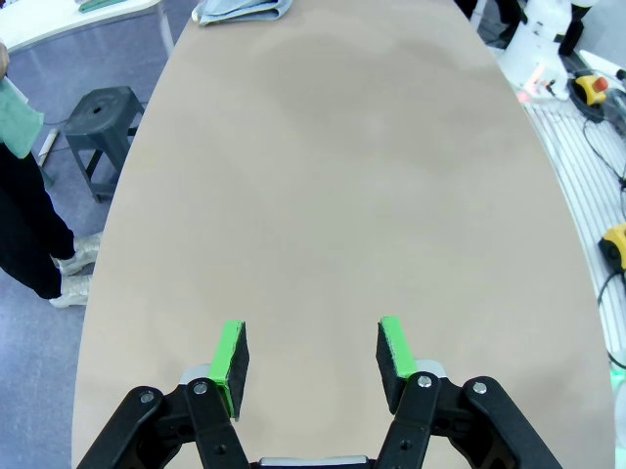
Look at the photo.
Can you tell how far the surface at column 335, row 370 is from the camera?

about 304 mm

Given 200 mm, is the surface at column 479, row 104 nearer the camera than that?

no

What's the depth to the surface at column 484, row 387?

about 91 mm

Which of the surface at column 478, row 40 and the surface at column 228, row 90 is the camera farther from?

the surface at column 478, row 40

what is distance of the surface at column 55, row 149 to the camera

about 1584 mm

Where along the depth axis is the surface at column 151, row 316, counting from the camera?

about 321 mm

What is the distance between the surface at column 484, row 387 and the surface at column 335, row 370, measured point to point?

about 227 mm

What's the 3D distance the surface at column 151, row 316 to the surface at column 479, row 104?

about 539 mm

